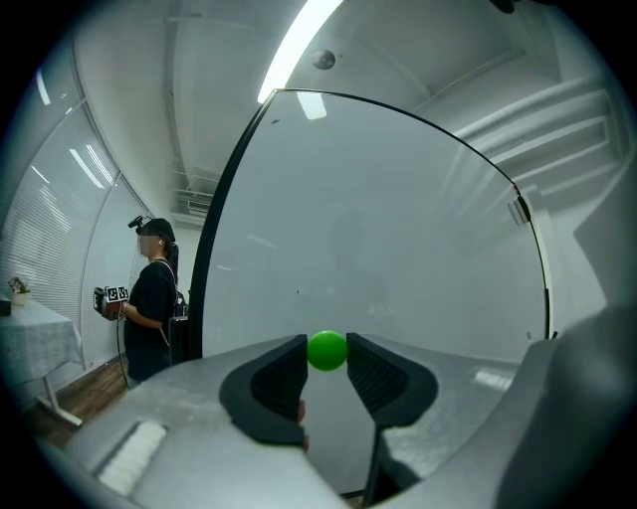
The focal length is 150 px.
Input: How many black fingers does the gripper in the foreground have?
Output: Two fingers
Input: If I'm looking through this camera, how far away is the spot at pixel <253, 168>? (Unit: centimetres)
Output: The camera is 20.0 cm from the spot at pixel <253, 168>.
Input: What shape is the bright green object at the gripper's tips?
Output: Round
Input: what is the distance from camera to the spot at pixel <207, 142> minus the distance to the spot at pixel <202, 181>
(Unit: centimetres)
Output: -82.8 cm, approximately.
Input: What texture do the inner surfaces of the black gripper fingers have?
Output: Ridged
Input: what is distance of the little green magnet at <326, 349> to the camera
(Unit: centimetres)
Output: The camera is 9.6 cm from the little green magnet at <326, 349>.
